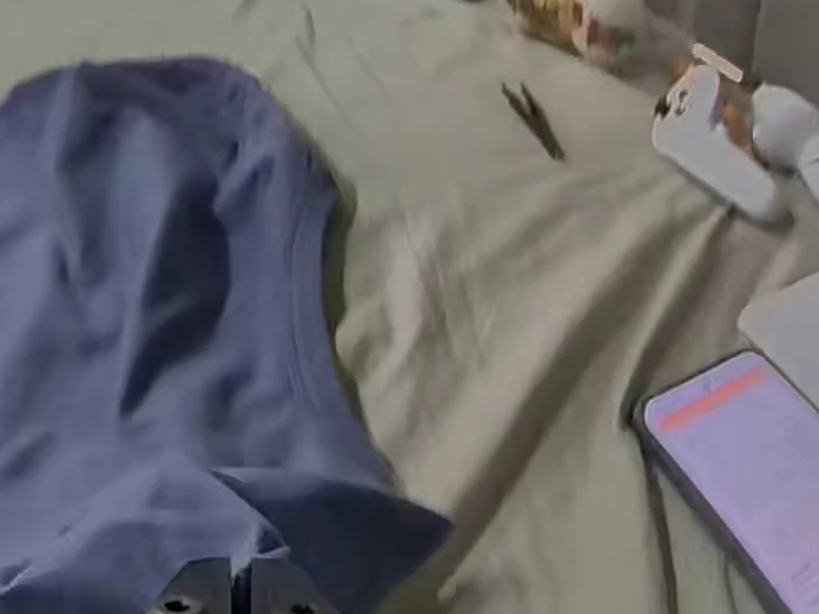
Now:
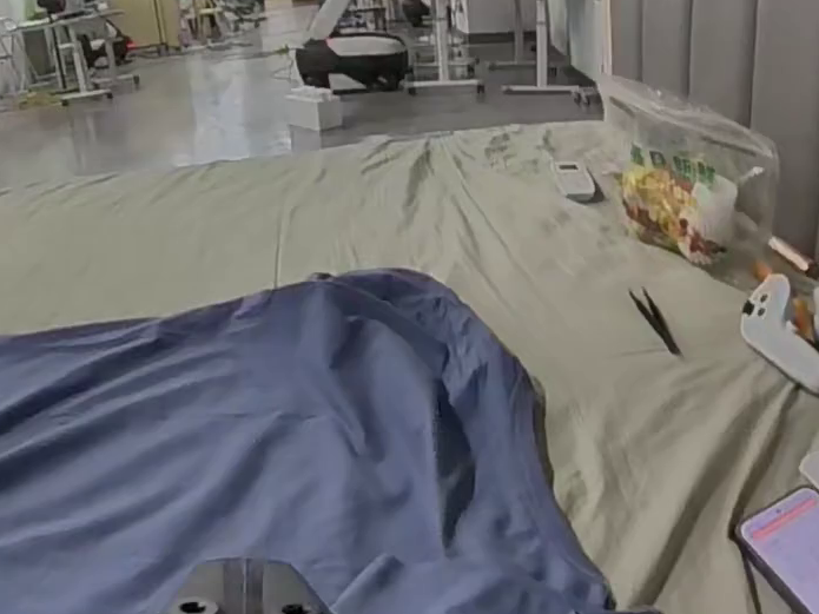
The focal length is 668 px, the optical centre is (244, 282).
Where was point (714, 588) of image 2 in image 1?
[593, 506]
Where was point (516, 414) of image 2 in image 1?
[300, 221]
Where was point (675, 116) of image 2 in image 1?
out of view
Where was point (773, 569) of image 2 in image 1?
[695, 483]
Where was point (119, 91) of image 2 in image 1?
out of view
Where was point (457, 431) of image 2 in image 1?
[215, 247]
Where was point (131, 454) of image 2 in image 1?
out of view
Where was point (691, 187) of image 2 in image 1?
out of view
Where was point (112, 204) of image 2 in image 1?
out of view
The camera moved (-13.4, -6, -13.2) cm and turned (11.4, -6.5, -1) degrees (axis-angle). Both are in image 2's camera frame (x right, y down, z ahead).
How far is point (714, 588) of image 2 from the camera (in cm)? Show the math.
Same point in image 1: (593, 506)
Lens distortion: too large to triangulate
Estimated depth ≈ 29.6 cm
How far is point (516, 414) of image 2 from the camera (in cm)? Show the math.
Same point in image 1: (300, 221)
Lens distortion: too large to triangulate
Estimated depth ≈ 45.8 cm
